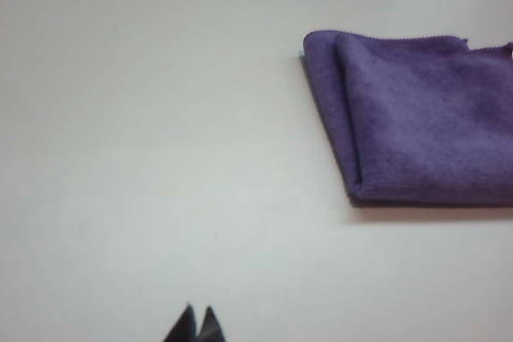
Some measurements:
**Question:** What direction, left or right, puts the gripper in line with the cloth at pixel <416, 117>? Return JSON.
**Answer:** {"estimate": "right"}

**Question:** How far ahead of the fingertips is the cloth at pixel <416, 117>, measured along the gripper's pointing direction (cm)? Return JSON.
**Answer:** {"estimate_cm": 18.1}

